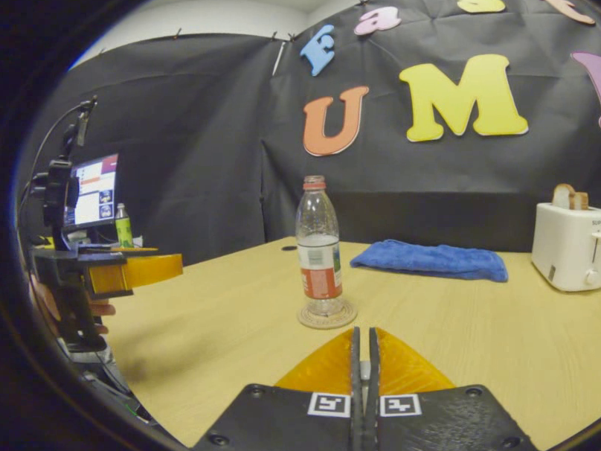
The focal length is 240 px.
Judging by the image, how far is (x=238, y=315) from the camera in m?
0.368

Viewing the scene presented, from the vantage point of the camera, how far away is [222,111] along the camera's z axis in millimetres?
978

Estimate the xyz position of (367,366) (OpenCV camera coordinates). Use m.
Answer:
(0.027, 0.076, 0.091)

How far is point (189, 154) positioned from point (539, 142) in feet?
4.033

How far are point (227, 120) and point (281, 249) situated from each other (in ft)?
2.399

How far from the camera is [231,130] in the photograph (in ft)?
3.318

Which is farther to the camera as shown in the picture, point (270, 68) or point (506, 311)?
point (270, 68)

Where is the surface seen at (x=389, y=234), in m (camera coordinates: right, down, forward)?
(0.277, 0.031, 0.707)

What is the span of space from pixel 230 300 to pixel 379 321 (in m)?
0.282

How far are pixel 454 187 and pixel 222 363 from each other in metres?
0.664

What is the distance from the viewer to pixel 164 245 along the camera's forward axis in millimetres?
902

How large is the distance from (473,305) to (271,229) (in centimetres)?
94.1

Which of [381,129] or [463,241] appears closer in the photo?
[463,241]

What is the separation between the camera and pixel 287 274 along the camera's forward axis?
0.549 meters

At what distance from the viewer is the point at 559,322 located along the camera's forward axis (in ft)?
0.474

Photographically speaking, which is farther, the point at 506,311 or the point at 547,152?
the point at 547,152

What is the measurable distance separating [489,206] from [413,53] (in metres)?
0.642

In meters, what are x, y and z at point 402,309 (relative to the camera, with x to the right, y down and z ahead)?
(0.151, 0.151, 0.322)

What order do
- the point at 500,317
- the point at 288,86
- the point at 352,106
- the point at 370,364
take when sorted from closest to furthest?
the point at 370,364 → the point at 500,317 → the point at 352,106 → the point at 288,86

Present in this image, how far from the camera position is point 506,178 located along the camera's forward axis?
16.10 inches

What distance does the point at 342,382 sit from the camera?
0.080 metres

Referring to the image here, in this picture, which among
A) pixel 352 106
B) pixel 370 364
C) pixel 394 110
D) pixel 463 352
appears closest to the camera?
pixel 370 364

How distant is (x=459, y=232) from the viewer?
1.768 ft
